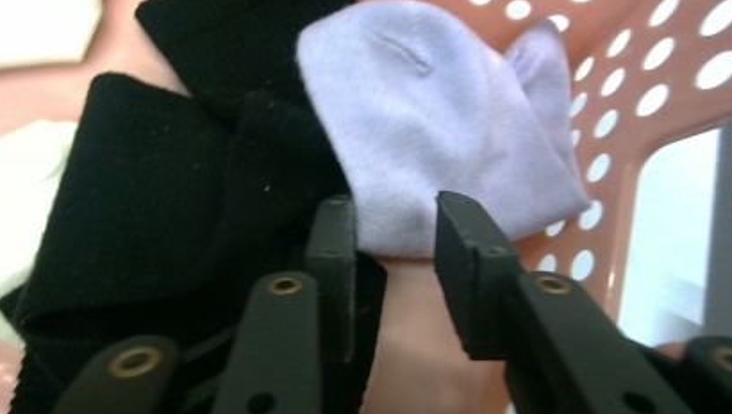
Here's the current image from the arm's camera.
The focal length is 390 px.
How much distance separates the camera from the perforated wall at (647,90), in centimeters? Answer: 10.7 centimeters
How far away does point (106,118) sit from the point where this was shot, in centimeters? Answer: 10.0 centimeters
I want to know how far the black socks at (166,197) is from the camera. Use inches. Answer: 3.4 inches
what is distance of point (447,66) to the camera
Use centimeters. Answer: 11.7 centimeters
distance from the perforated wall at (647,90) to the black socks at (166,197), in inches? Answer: 5.0 inches
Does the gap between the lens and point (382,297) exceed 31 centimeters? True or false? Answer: false
